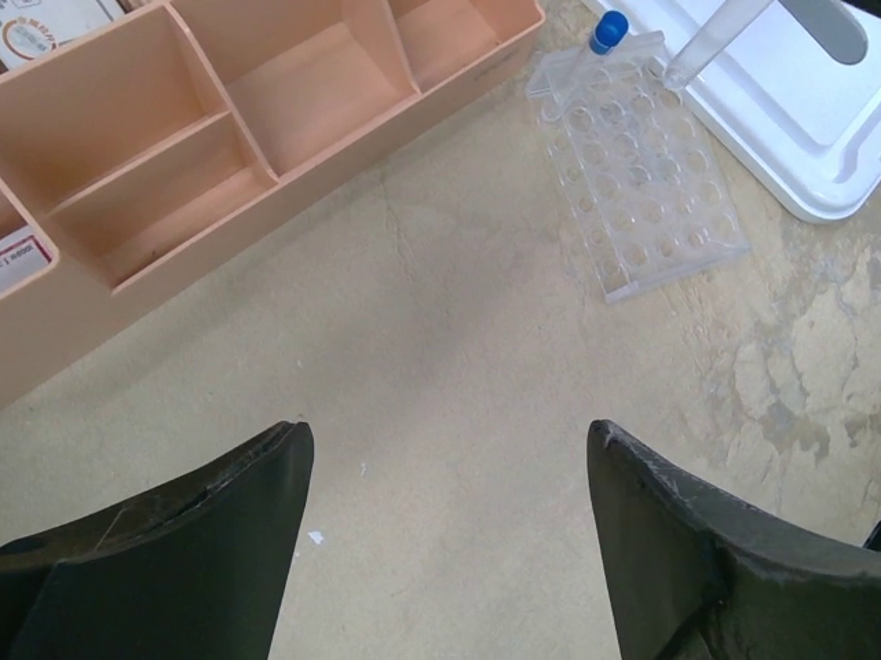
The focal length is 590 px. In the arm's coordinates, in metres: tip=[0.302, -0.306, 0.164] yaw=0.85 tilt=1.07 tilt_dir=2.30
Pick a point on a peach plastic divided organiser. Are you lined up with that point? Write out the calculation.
Peach plastic divided organiser: at (346, 79)
Spot straight below the gripper: (396, 452)
Gap right in the picture ≈ -0.033 m
Gap up in the picture ≈ 0.176 m
Picture right, in the arm's axes = (cos(yaw), sin(yaw)) = (cos(0.85), sin(0.85)) = (0.660, 0.751)
Picture up, in the arm's axes = (-sin(yaw), cos(yaw)) = (-0.751, 0.660)
Move = gap right × picture right + gap up × picture up = -0.033 × (0.660, 0.751) + 0.176 × (-0.751, 0.660) = (-0.154, 0.091) m
New position = tip + move = (0.302, -0.306) + (-0.154, 0.091) = (0.148, -0.215) m
Distance to move = √((-0.154)² + 0.091²) = 0.179 m
Lined up (within 0.02 m)? 0.179 ≥ 0.02, so no
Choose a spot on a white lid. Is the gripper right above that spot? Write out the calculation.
White lid: at (815, 117)
Spot straight below the gripper: (396, 452)
Gap right in the picture ≈ 0.251 m
Gap up in the picture ≈ 0.204 m
Picture right, in the arm's axes = (cos(yaw), sin(yaw)) = (cos(0.85), sin(0.85)) = (0.660, 0.751)
Picture up, in the arm's axes = (-sin(yaw), cos(yaw)) = (-0.751, 0.660)
Move = gap right × picture right + gap up × picture up = 0.251 × (0.660, 0.751) + 0.204 × (-0.751, 0.660) = (0.012, 0.323) m
New position = tip + move = (0.302, -0.306) + (0.012, 0.323) = (0.314, 0.017) m
Distance to move = √(0.012² + 0.323²) = 0.323 m
Lined up (within 0.02 m)? 0.323 ≥ 0.02, so no
